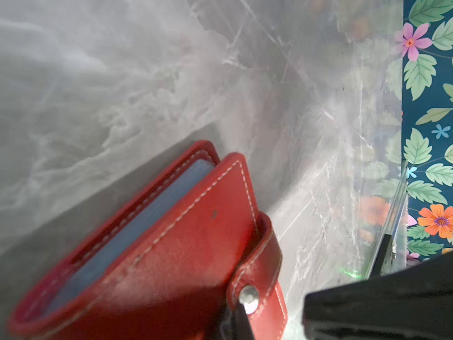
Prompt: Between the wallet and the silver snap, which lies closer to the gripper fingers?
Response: Looking at the wallet and the silver snap, the one closer to the robot's fingers is the silver snap.

